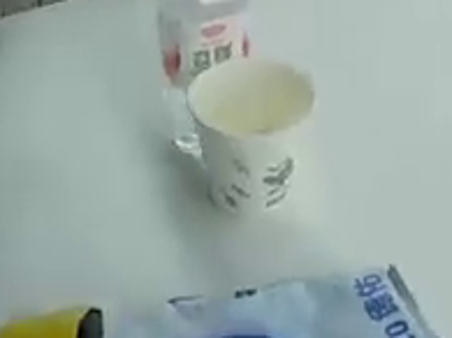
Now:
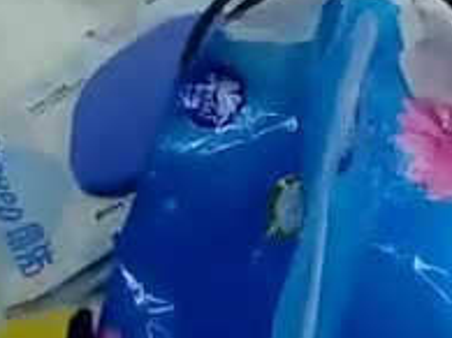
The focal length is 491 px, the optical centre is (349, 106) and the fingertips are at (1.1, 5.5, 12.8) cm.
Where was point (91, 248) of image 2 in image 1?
out of view
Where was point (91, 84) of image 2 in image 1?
out of view
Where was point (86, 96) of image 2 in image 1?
out of view
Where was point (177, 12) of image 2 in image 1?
[263, 326]
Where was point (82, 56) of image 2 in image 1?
[160, 320]
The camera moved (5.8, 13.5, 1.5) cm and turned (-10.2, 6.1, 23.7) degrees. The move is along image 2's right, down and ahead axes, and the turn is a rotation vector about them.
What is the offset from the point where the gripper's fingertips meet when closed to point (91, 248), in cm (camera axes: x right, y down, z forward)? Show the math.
In image 1: out of view, so can't triangulate
Depth ≈ 14.8 cm
Right of the camera ≈ -9.0 cm
Down from the camera ≈ 5.0 cm
Offset = (right, down, depth) − fingertips = (-9.0, 5.0, 14.8) − (1.1, 5.5, 12.8) = (-10.1, -0.5, 2.0) cm
Between the fingers? no
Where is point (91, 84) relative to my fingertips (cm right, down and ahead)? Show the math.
In image 1: out of view, so can't triangulate
Depth ≈ 20.4 cm
Right of the camera ≈ -11.9 cm
Down from the camera ≈ -1.0 cm
Offset = (right, down, depth) − fingertips = (-11.9, -1.0, 20.4) − (1.1, 5.5, 12.8) = (-13.0, -6.5, 7.6) cm
Between the fingers? no
